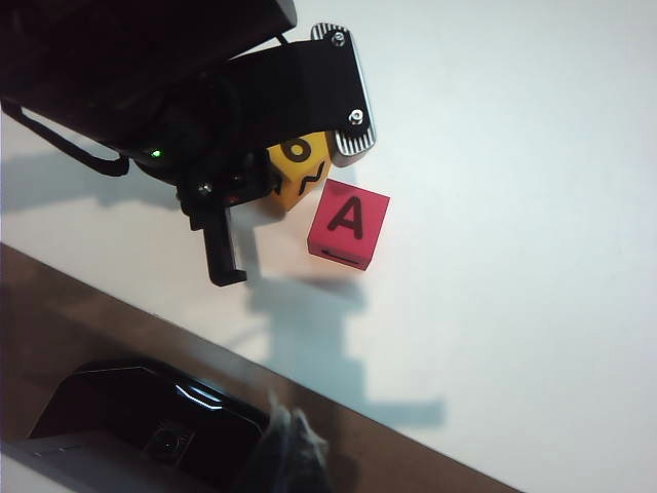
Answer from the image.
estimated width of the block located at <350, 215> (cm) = 4.8
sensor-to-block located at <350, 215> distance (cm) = 34.7
